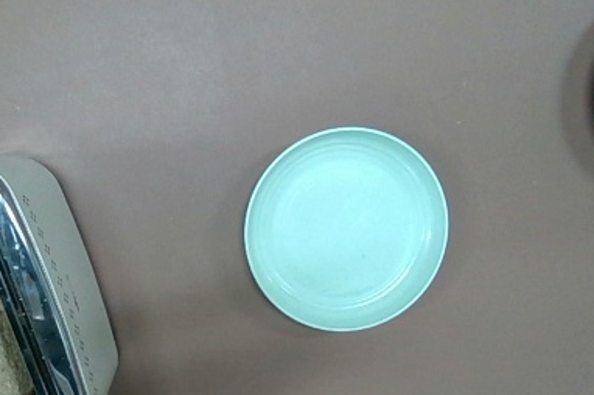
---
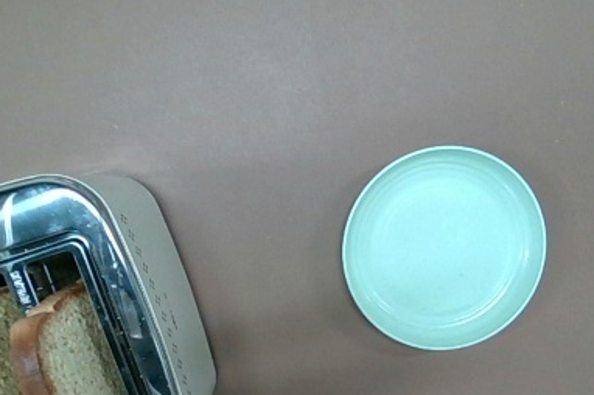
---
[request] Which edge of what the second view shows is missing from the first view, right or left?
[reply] Left.
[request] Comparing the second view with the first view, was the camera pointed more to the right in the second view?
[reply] No.
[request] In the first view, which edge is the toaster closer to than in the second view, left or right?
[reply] Left.
